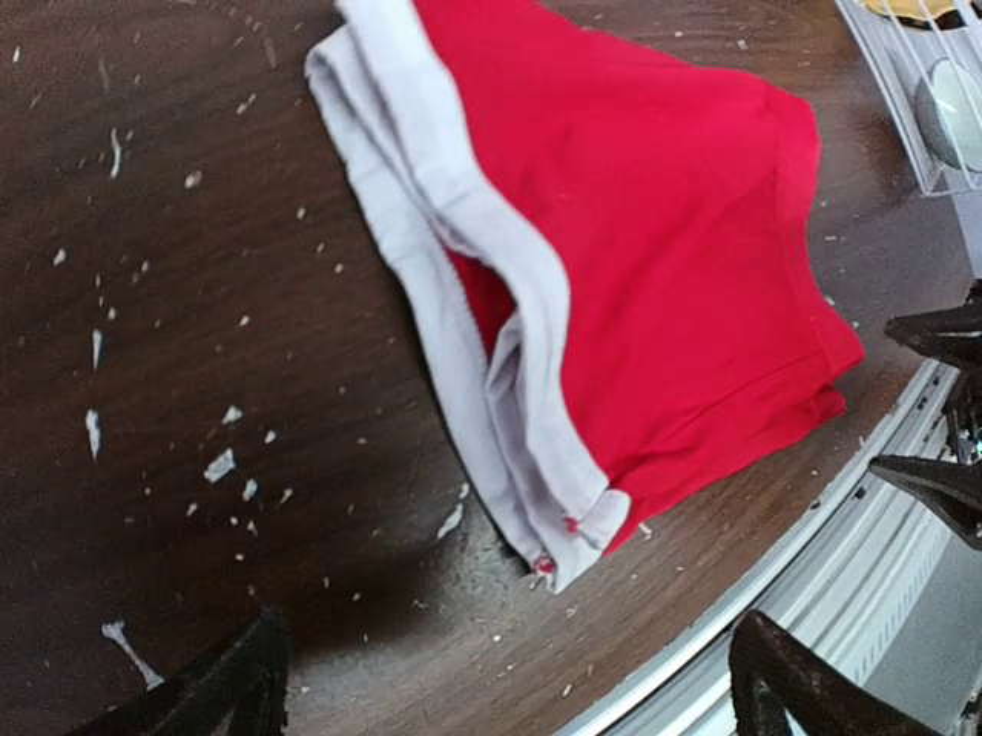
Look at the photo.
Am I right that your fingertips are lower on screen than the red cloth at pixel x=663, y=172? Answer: yes
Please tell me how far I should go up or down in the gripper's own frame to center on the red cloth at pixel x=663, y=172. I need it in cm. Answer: up 8.4
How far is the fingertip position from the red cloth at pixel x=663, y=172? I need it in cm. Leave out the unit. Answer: 16.5
